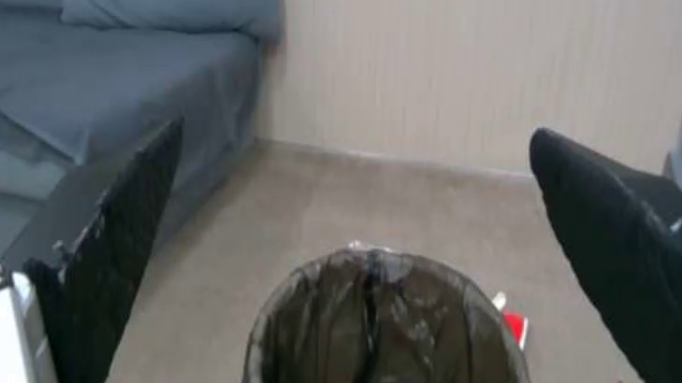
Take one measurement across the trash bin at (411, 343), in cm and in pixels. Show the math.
Physical span ≈ 24.7 cm
Endpoints: (248, 340), (518, 345)
Span in the image = sqrt((518 - 248)^2 + (345 - 340)^2) = 270 px
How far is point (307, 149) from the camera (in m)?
1.480
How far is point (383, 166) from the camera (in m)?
1.395
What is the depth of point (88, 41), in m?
1.180
